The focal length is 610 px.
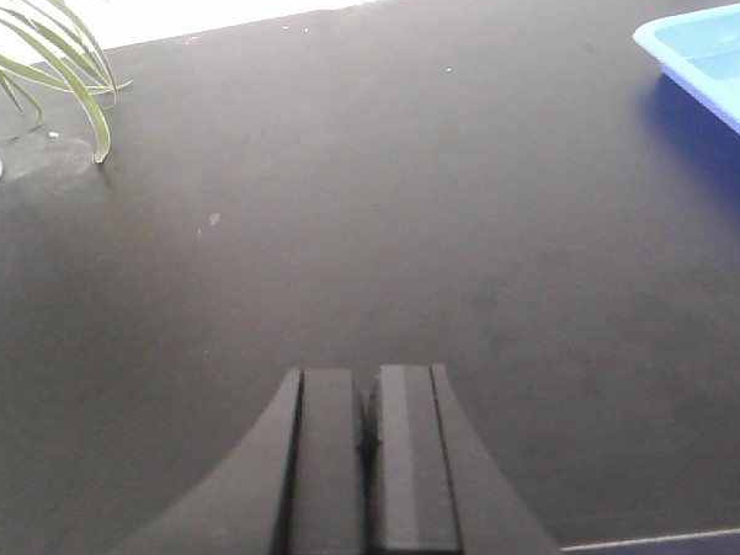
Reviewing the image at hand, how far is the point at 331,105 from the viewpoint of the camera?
0.533 metres

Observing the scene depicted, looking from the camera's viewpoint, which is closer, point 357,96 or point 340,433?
point 340,433

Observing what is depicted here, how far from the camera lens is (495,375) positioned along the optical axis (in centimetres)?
26.8

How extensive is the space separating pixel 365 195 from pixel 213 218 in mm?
107

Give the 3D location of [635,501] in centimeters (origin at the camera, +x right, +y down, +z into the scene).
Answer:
(9.2, 7.8, 21.6)

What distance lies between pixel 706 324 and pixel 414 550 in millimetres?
244

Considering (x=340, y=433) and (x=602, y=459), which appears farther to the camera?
(x=602, y=459)

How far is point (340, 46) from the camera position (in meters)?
0.653

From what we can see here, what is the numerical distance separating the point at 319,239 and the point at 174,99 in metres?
0.331

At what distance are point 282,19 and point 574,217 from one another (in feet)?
1.895

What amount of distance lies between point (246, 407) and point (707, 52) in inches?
17.34

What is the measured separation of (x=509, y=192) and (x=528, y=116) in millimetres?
105

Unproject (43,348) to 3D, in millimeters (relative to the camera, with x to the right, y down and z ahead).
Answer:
(-181, 40, 340)

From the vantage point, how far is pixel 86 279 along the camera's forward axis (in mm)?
386

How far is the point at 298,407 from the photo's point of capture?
9.9cm

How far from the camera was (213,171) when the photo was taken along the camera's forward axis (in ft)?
1.553

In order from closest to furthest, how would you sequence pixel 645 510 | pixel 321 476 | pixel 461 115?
1. pixel 321 476
2. pixel 645 510
3. pixel 461 115

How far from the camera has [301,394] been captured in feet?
0.341

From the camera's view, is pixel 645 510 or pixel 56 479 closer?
pixel 645 510

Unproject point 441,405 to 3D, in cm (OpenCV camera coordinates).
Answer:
(1.1, 2.1, 9.8)

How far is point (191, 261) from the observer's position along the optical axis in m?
0.383

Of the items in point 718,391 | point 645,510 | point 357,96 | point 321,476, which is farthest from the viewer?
point 357,96

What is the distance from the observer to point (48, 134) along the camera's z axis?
594 millimetres
